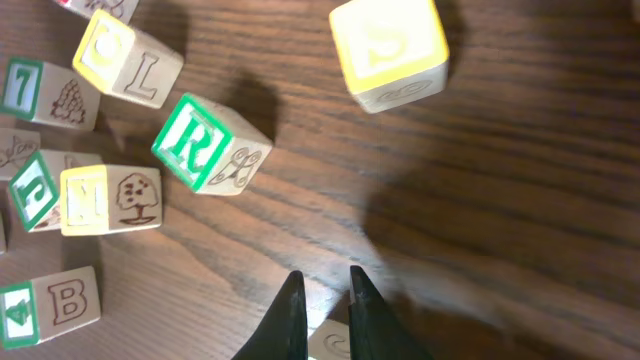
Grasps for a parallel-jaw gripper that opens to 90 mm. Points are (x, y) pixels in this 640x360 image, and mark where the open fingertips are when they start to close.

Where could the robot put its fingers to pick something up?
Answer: [[179, 208], [282, 85]]

